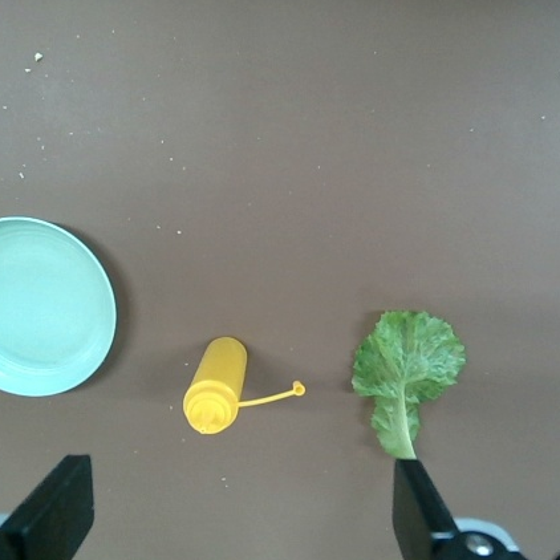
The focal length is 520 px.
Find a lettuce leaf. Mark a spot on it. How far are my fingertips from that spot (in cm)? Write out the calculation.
Where the fingertips would meet: pixel (247, 470), depth ≈ 16.4 cm
Lettuce leaf: pixel (405, 368), depth ≈ 55.7 cm
Forward = object depth − fingertip depth = 55.7 − 16.4 = 39.3 cm
Right of the fingertips ≈ 14.5 cm
Down from the fingertips ≈ 3.2 cm
Straight-line distance = √(forward² + right² + down²) = √(39.3² + 14.5² + 3.2²) = 42.0 cm
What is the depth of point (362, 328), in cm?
56.6
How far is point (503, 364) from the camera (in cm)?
56.8
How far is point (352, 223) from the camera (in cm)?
54.6
